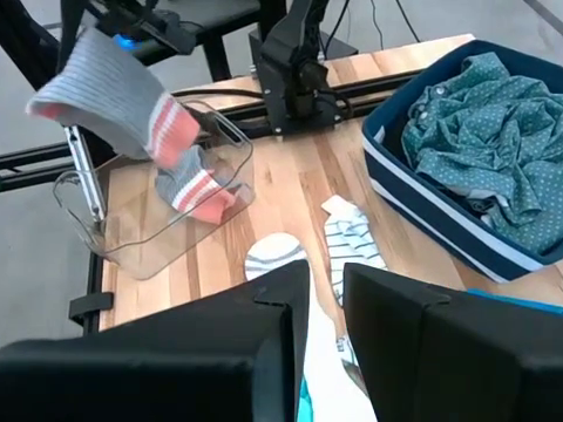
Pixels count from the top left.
(1) How far would I have to move to get from the surface at 0,72 to the surface at 109,216 in a straight line?
Solution: 262.8 cm
(2) For the log: distance between the grey-and-coral sock at pixel 115,87 and the surface at 36,108?
Solution: 7.2 cm
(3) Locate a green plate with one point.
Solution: not in this picture
